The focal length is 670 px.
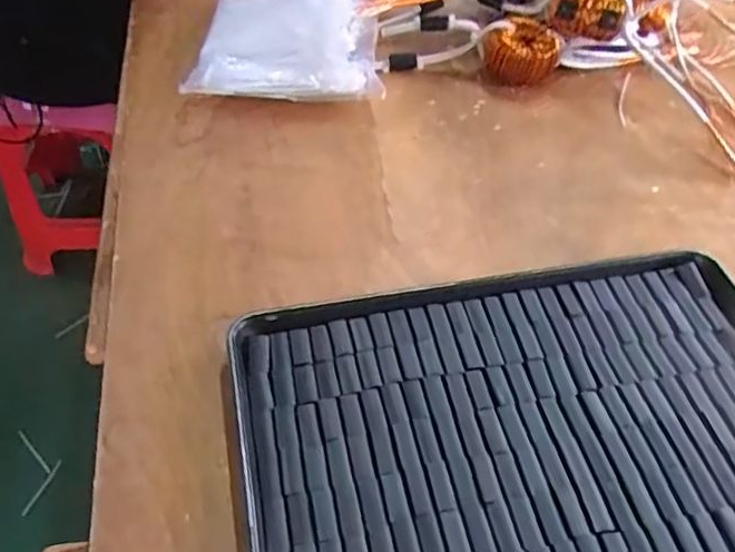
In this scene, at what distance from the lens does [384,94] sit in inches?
28.13

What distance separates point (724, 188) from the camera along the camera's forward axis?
0.66m

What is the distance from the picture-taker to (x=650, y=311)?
526mm

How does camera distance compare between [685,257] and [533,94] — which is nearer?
[685,257]

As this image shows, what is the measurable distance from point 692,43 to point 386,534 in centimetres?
70.5

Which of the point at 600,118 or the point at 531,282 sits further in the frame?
the point at 600,118

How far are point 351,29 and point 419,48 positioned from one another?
9.8 centimetres

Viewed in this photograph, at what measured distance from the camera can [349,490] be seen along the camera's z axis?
424 millimetres

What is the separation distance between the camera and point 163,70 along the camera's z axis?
2.586ft

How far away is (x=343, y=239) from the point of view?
584 mm

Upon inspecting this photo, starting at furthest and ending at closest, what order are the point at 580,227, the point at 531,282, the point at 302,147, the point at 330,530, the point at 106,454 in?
1. the point at 302,147
2. the point at 580,227
3. the point at 531,282
4. the point at 106,454
5. the point at 330,530

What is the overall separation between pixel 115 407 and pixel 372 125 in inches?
15.25

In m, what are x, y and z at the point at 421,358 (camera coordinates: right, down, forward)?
(0.039, 0.060, 0.489)

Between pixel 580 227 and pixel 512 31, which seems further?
pixel 512 31

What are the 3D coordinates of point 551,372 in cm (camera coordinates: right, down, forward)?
(13.1, 6.9, 48.5)

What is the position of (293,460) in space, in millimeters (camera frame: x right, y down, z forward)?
(-48, 120, 437)

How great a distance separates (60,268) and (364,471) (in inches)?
53.93

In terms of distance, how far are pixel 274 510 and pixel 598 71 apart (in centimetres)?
61.2

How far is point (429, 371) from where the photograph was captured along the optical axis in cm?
48.2

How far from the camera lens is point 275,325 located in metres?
0.50

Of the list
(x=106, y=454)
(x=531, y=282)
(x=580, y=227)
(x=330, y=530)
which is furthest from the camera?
(x=580, y=227)

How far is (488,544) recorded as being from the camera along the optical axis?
1.322 ft

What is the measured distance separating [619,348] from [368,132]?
34.0 cm
